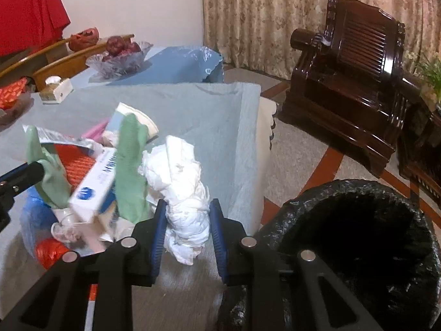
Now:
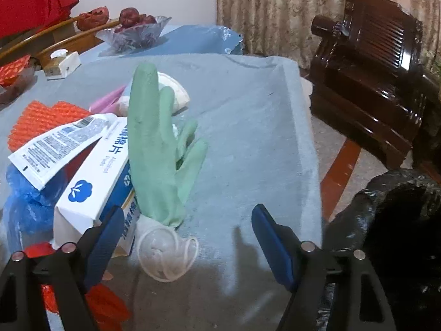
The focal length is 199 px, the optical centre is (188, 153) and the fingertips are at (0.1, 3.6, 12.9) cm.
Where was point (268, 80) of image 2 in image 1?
[228, 106]
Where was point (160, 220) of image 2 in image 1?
[132, 221]
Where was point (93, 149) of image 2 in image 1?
[92, 168]
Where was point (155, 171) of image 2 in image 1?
[131, 189]
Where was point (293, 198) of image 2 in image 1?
[226, 205]
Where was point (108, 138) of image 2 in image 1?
[101, 161]
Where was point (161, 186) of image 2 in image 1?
[134, 199]
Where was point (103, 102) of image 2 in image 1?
[91, 131]
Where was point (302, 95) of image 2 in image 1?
[254, 118]
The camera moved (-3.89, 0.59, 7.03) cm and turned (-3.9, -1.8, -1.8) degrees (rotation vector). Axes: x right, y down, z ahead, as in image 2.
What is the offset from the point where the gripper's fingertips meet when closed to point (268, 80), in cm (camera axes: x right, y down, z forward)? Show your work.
Same point in image 1: (228, 106)
Lens distortion: too large to triangulate
Depth ≈ 29.1 cm
Right of the camera ≈ 13.1 cm
Down from the camera ≈ -12.0 cm
Offset = (right, down, depth) - fingertips = (13.1, -12.0, 29.1) - (0.1, 3.6, 12.9) = (13.0, -15.6, 16.2) cm
Between the fingers? no
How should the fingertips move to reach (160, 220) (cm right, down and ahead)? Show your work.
Same point in image 1: (132, 221)
Lens distortion: too large to triangulate
Depth ≈ 13.6 cm
Right of the camera ≈ -2.0 cm
Down from the camera ≈ 4.8 cm
Offset = (right, down, depth) - fingertips = (-2.0, 4.8, 13.6) - (0.1, 3.6, 12.9) = (-2.1, 1.2, 0.7) cm
Between the fingers? maybe
